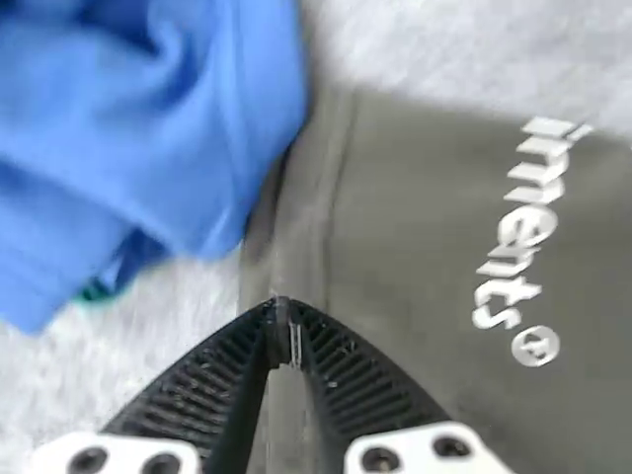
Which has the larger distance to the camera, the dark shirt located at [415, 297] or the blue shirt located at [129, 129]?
dark shirt

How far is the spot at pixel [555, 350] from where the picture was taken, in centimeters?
13.2

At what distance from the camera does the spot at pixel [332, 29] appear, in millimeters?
134

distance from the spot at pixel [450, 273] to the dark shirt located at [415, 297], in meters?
0.013

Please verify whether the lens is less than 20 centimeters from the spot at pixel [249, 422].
yes

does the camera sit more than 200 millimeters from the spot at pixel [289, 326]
no

